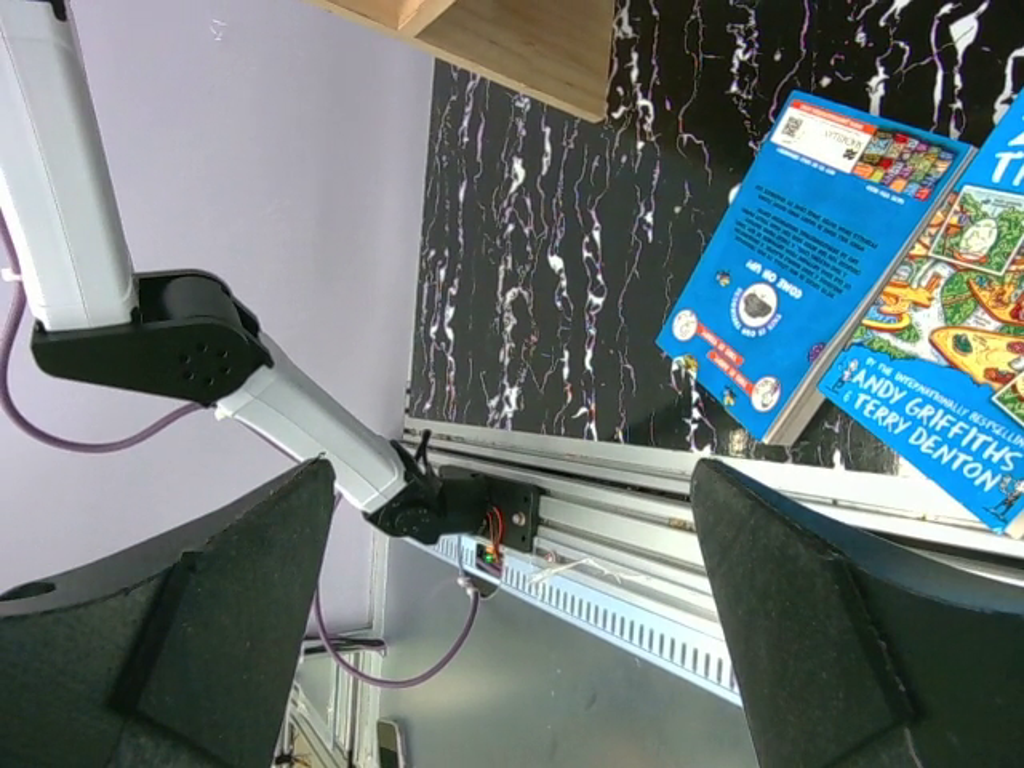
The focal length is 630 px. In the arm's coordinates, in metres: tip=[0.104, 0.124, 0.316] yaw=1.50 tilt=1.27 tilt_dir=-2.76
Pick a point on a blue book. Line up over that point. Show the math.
Blue book: at (840, 191)
Where the gripper would land: (972, 479)
Gap right in the image ~ -0.054 m
Gap up in the image ~ 0.176 m
Image right, in the arm's axes = (cos(yaw), sin(yaw)) = (cos(1.50), sin(1.50)) = (0.071, 0.997)
Image up, in the arm's axes = (-sin(yaw), cos(yaw)) = (-0.997, 0.071)
Move = gap right * image right + gap up * image up = -0.054 * (0.071, 0.997) + 0.176 * (-0.997, 0.071) = (-0.179, -0.041) m
Target = tip + move = (0.104, 0.124) + (-0.179, -0.041) = (-0.075, 0.083) m
Distance to move = sqrt((-0.179)**2 + (-0.041)**2) = 0.184 m
Already lined up (within 0.02 m)? 0.184 >= 0.02, so no
